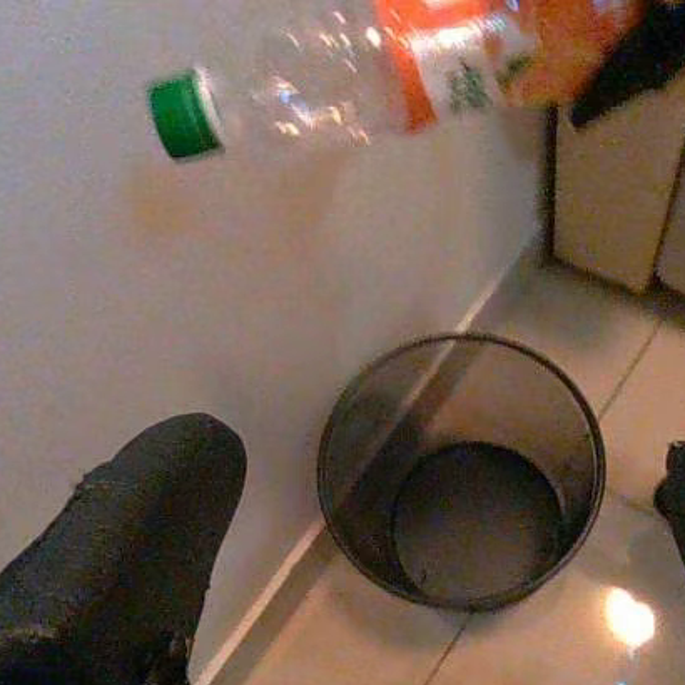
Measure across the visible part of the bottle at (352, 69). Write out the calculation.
Actual span ≈ 17.0 cm
Edges: (150, 90), (605, 44)
Span in the image = √((605 - 150)² + (90 - 44)²) = 457 px
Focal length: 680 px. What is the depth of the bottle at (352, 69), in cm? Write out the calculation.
Distance = focal length × actual span / span in the image = 680 × 17.0 / 457 = 25.3 cm
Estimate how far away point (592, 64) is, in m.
0.255
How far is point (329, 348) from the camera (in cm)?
60.4
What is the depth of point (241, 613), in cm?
72.4
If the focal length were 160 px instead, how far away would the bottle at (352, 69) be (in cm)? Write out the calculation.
Distance = focal length × actual span / span in the image = 160 × 17.0 / 457 = 6.0 cm
